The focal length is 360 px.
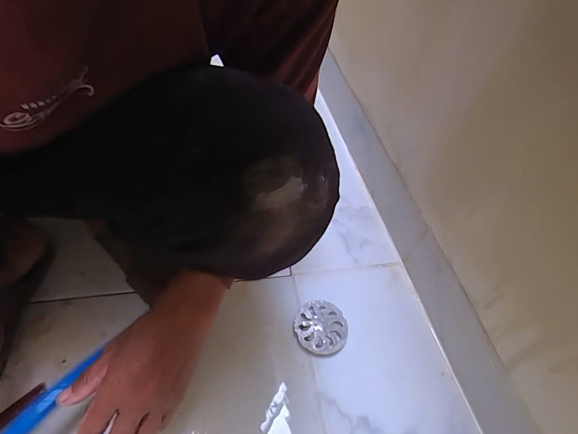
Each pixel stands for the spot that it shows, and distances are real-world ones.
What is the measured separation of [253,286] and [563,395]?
14.23 inches

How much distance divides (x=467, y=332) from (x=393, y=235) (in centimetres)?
19.1

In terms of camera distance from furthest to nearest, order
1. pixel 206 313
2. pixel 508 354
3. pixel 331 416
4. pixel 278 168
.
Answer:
pixel 331 416, pixel 508 354, pixel 206 313, pixel 278 168

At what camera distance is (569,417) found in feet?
1.124

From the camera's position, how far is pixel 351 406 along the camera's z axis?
1.481 feet

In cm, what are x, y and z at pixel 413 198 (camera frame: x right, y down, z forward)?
(17.6, -2.6, 53.0)

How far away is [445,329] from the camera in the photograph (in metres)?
0.497

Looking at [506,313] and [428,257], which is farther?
[428,257]

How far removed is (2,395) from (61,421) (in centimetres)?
8.9

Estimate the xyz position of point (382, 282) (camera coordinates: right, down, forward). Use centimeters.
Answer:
(14.0, 9.9, 55.8)

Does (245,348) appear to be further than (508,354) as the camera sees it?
Yes

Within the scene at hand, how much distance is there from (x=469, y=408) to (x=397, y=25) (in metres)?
0.768

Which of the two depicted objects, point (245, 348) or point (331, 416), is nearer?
point (331, 416)

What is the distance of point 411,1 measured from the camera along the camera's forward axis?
2.697ft

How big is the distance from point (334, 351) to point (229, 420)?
156mm

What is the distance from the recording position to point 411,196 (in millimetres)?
531

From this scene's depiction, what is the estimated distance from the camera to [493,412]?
42.8cm

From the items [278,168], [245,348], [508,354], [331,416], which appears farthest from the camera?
[245,348]

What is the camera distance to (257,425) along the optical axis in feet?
1.423

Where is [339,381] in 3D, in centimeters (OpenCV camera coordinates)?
(6.3, 20.8, 46.6)

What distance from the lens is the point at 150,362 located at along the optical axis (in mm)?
331

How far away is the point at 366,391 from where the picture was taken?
0.462 metres

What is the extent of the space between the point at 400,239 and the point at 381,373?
0.679 ft
